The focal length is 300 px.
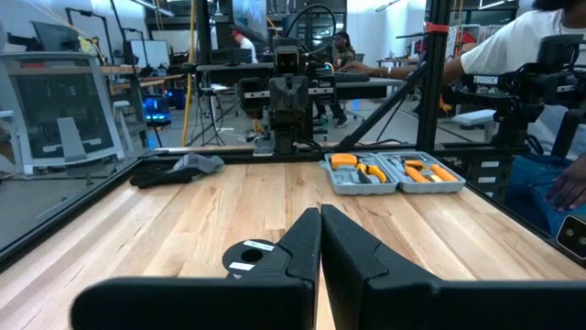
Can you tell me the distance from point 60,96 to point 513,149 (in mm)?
2372

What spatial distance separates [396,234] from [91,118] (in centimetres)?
218.8

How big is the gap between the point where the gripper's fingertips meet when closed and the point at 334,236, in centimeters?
2.9

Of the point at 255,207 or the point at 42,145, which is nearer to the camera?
the point at 255,207

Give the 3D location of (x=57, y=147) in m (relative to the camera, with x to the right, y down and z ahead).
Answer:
(-1.528, -0.134, 1.883)

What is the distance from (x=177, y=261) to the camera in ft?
1.302

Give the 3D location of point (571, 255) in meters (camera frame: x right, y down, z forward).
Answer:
(0.350, 0.110, 0.372)

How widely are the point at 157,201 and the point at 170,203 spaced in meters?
0.032

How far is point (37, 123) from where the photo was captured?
5.973 feet

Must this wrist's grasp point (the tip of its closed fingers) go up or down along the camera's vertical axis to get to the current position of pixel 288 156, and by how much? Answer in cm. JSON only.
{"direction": "up", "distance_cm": 4.9}

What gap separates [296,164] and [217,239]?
356mm

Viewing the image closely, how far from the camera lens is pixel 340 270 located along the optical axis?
7.6 centimetres

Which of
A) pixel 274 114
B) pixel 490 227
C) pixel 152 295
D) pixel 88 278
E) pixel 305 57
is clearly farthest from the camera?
pixel 274 114

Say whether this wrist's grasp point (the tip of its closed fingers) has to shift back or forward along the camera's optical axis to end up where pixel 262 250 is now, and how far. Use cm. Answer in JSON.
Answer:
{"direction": "forward", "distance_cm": 24.8}

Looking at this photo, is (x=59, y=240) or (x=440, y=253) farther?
(x=59, y=240)

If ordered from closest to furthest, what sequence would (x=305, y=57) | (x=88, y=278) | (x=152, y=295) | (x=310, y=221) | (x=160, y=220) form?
(x=152, y=295) < (x=310, y=221) < (x=88, y=278) < (x=160, y=220) < (x=305, y=57)

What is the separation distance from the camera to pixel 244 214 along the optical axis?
20.44 inches

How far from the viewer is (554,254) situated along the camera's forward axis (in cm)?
38.9

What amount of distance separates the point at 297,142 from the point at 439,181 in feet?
1.246

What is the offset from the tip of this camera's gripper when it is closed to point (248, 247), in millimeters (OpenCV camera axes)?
(-68, 78, 254)

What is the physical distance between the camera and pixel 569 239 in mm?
373

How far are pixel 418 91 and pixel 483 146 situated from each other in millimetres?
234

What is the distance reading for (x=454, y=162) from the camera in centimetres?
80.5

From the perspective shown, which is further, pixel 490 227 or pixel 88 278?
pixel 490 227

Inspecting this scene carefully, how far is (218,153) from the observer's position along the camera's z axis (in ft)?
2.663

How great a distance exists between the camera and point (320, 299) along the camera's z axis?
1.073ft

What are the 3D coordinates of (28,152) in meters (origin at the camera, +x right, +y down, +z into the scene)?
(-1.655, -0.095, 1.822)
